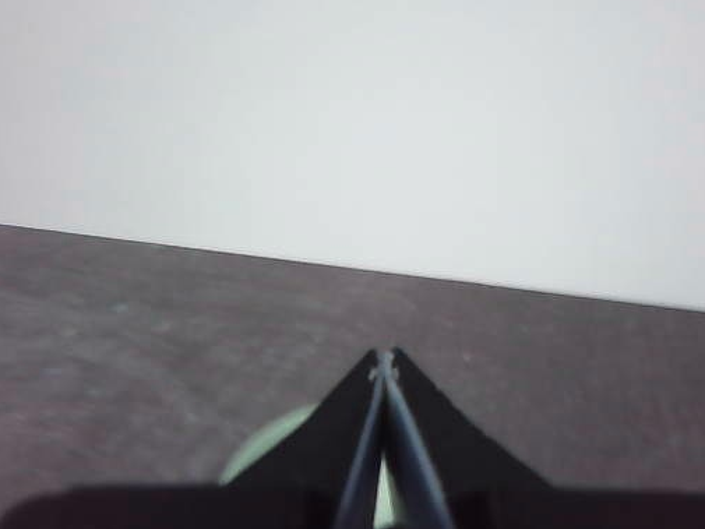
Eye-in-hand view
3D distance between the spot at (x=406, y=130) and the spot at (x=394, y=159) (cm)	4.3
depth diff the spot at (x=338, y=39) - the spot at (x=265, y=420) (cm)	17.3
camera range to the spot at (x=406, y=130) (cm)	77.9
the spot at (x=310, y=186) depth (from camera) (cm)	85.4
